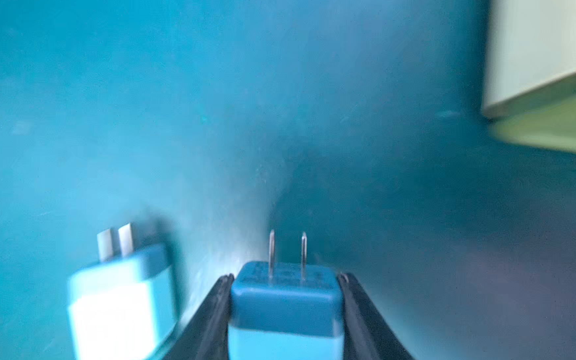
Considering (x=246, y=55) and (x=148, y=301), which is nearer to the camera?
(x=148, y=301)

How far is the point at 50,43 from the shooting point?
0.142 meters

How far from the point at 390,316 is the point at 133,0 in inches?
9.80

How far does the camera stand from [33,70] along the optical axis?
14.1 cm

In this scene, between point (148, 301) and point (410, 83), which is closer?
point (148, 301)

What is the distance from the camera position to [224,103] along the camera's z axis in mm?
137

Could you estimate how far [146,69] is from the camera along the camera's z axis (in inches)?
5.47

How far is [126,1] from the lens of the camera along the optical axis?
0.142 meters

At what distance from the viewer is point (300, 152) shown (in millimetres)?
136

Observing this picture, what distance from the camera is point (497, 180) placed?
5.28 inches

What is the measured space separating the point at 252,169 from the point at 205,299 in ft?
0.237

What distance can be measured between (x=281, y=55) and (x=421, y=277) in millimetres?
148

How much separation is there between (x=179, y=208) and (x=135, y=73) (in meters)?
0.090

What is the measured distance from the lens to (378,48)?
0.459ft

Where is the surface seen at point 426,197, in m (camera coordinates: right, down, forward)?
(0.080, 0.009, 0.135)

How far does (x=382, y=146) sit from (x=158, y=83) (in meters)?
0.147

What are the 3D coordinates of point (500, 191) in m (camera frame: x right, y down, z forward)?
(0.120, 0.006, 0.134)

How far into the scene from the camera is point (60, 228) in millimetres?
135

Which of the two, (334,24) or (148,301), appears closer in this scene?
(148,301)

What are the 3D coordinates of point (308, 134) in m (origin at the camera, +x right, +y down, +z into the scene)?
(0.012, -0.026, 0.136)

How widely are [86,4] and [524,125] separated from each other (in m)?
0.282
